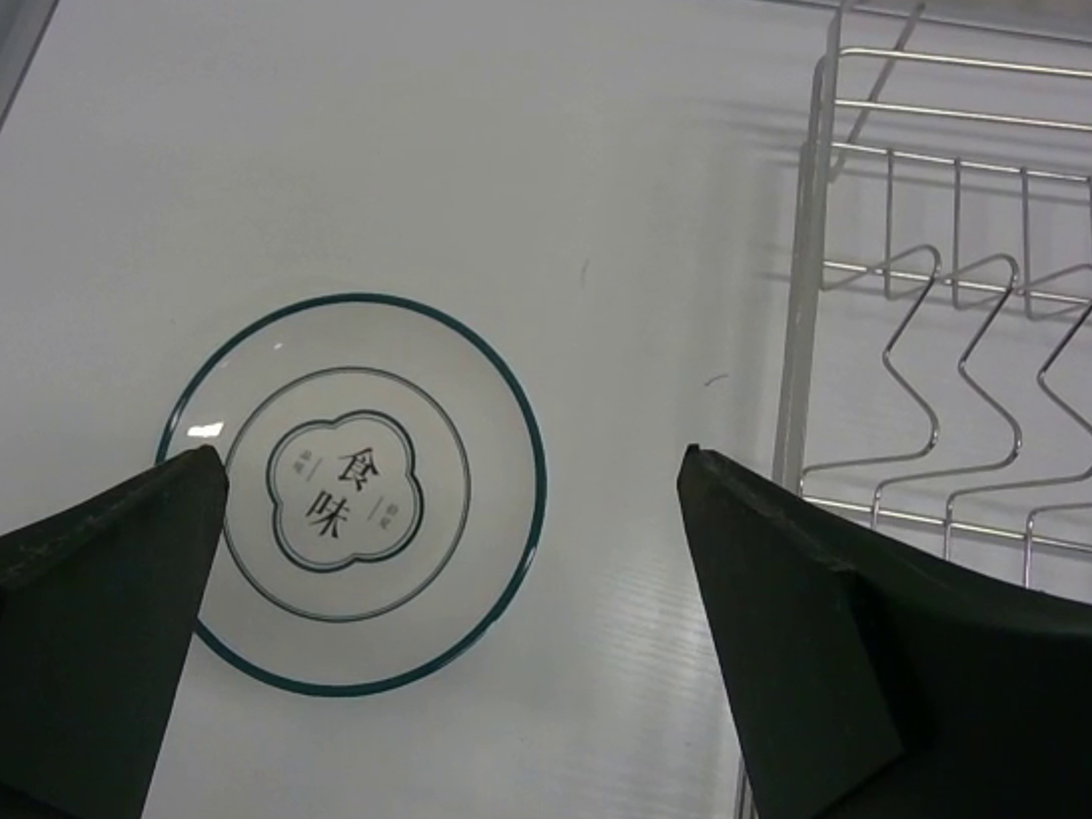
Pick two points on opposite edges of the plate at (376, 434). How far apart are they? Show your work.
Physical span: about 18.9 cm
Edges: (314, 298), (404, 683)
Span in pixels = sqrt((404 - 314)^2 + (683 - 298)^2) = 395 px
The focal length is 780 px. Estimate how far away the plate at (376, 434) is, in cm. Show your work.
Depth = focal length * physical span / span in pixels = 780 * 18.9 / 395 = 37.3 cm
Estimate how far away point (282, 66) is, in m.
0.449
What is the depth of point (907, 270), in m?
0.382
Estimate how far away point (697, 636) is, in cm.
33.9
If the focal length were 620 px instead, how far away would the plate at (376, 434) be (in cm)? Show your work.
Depth = focal length * physical span / span in pixels = 620 * 18.9 / 395 = 29.7 cm
